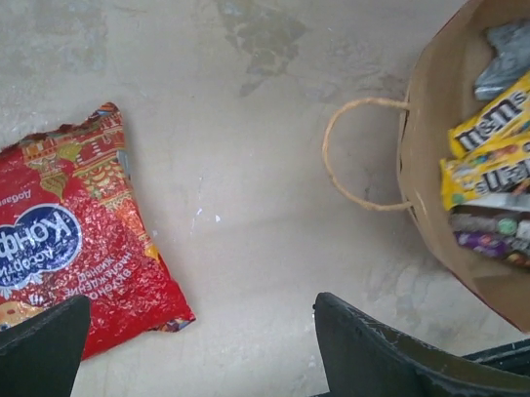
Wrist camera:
Q1. If a waterline drawn on the image rose steadily from its bottom edge, which of the silver foil packet located at (506, 54) or the large red crisp packet located at (43, 258) would it reach first?
A1. The large red crisp packet.

Q2. Answer true or false: the silver foil packet located at (506, 54) is to the right of the large red crisp packet located at (43, 258).
A2. True.

Q3. A crop window is centered on the silver foil packet located at (506, 54). To re-center it on the large red crisp packet located at (43, 258), which way should it slide, left or right?
A3. Left.

